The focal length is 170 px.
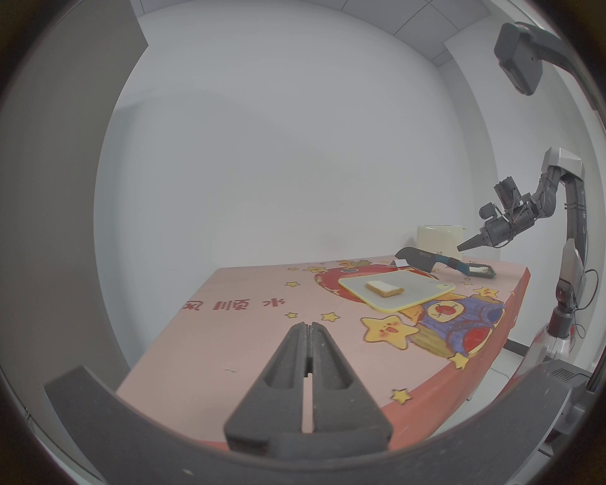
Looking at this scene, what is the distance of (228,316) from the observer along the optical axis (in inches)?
9.91

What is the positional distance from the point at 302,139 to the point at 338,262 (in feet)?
1.848

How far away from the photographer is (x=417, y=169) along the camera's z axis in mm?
840

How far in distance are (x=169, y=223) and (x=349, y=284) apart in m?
0.686

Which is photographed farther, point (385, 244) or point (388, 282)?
point (385, 244)

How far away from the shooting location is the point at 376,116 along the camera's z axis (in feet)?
2.408

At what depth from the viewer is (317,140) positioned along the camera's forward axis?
0.666 metres

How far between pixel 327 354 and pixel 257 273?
0.499 m

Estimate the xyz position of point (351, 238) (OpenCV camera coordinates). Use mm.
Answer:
(208, -24, 747)

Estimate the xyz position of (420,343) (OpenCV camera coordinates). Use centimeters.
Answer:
(15.0, 13.1, 16.7)

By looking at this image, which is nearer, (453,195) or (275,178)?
(275,178)

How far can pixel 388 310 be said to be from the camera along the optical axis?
0.850ft

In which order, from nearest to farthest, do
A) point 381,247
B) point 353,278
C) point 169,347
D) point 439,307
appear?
point 169,347
point 439,307
point 353,278
point 381,247

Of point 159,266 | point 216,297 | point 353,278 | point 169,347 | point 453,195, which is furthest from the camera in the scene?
point 453,195

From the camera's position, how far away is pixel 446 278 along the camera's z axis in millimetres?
392

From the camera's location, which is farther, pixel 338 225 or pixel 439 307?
pixel 338 225

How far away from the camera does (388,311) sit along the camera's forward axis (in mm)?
259

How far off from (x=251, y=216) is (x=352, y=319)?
0.523 meters

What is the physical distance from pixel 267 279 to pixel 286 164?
0.471 m

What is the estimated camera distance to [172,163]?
1.660ft

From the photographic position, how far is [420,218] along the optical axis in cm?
87.5

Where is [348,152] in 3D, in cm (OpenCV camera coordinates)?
(20.2, -43.5, 71.0)

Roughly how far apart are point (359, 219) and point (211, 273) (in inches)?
27.04
